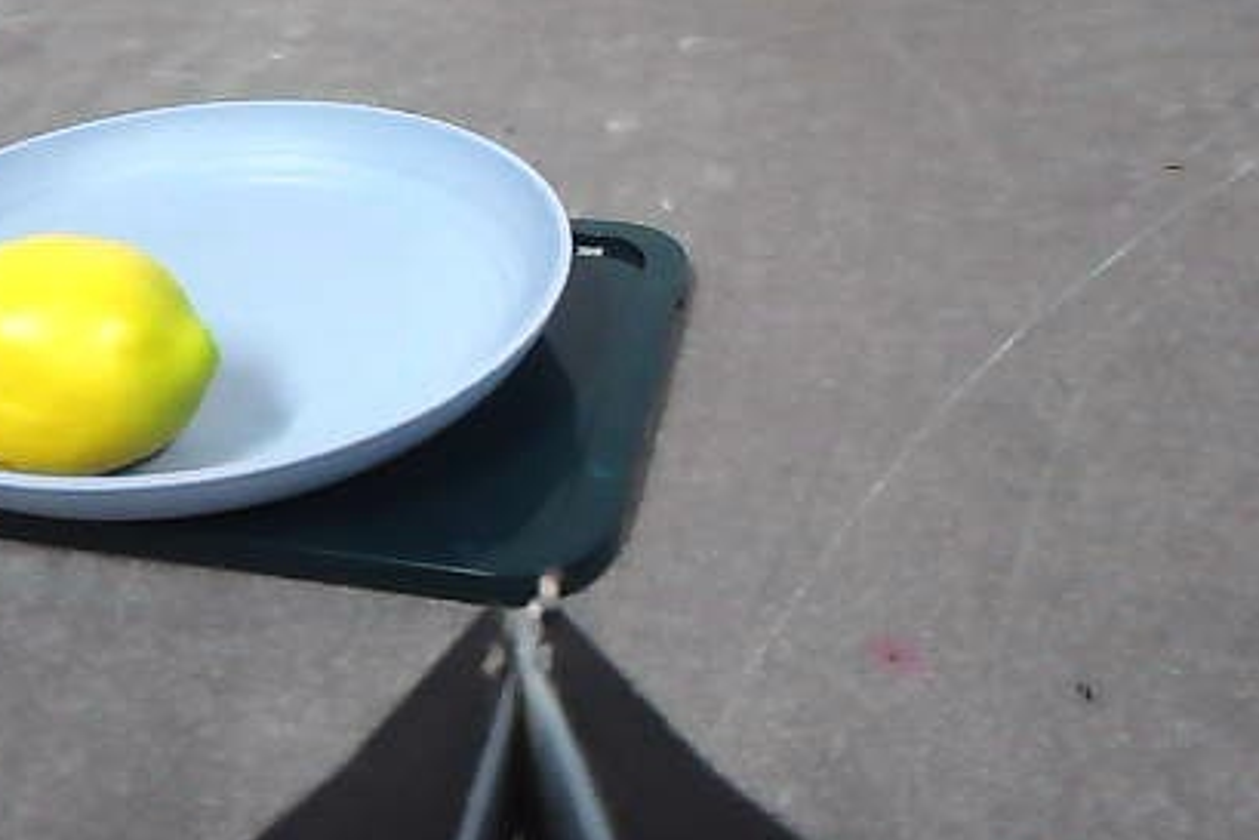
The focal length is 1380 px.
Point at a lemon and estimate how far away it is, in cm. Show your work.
Location: (53, 355)
Edge pixels: (43, 235), (43, 472)
Span in pixels = 472 − 235 = 237 px
Real span ≈ 5.5 cm
Distance = focal length × real span ÷ span in pixels = 1380 × 5.5 ÷ 237 = 32.0 cm
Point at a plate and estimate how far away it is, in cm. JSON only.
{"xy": [367, 256], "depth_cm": 40.5}
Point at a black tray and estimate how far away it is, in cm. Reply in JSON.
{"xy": [527, 487], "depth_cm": 32.7}
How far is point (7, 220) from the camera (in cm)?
41.6
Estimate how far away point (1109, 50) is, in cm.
54.9
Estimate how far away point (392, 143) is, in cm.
43.3
